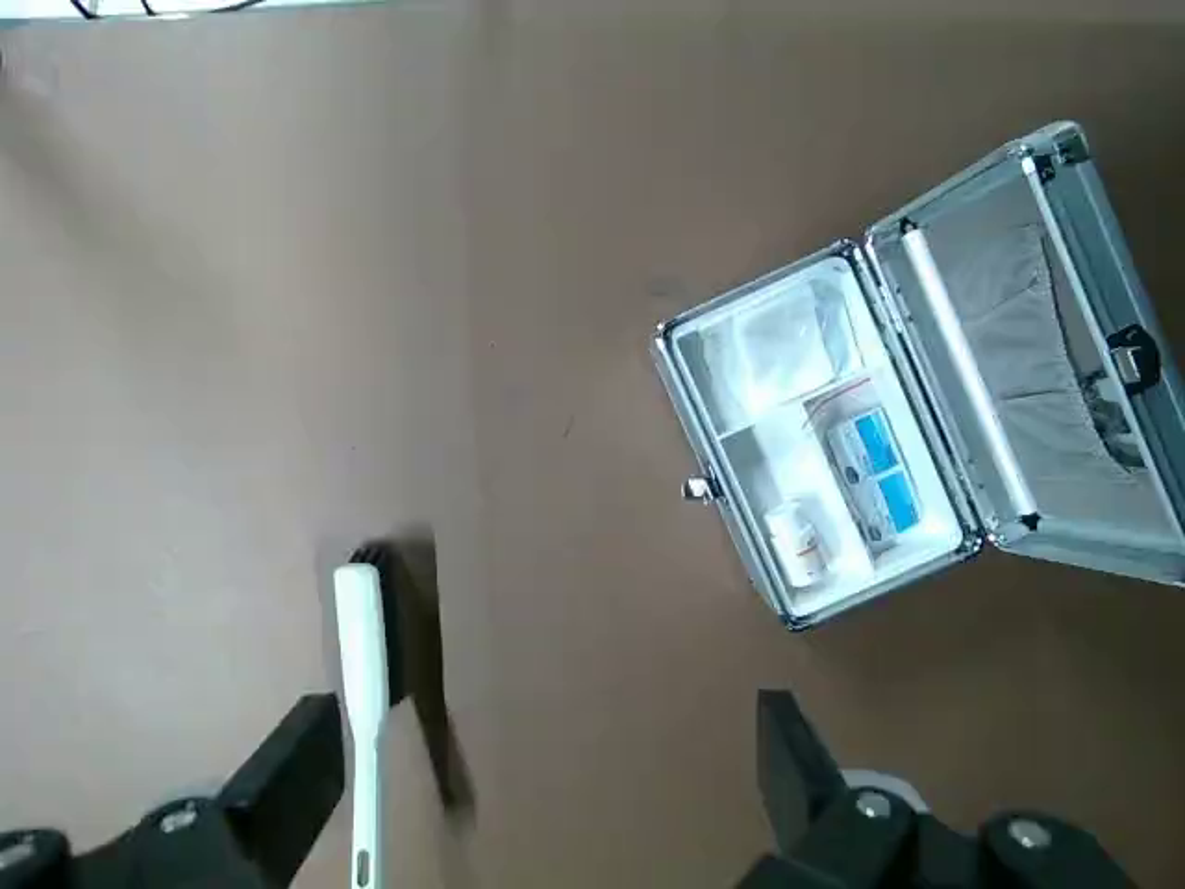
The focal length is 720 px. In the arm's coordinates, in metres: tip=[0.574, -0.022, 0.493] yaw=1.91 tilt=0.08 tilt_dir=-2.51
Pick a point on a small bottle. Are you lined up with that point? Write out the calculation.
Small bottle: pixel (791, 532)
Where the gripper would land: (599, 485)
Error right in the picture ≈ 0.144 m
Error up in the picture ≈ -0.027 m
Picture right, in the arm's axes = (cos(yaw), sin(yaw)) = (cos(1.91), sin(1.91)) = (-0.333, 0.943)
Picture up, in the arm's axes = (-sin(yaw), cos(yaw)) = (-0.943, -0.333)
Move = error right × picture right + error up × picture up = 0.144 × (-0.333, 0.943) + (-0.027) × (-0.943, -0.333) = (-0.022, 0.145) m
New position = tip + move = (0.574, -0.022) + (-0.022, 0.145) = (0.552, 0.123) m
Length of the move = √((-0.022)² + 0.145²) = 0.147 m
Lined up (within 0.02 m)? 0.147 ≥ 0.02, so no
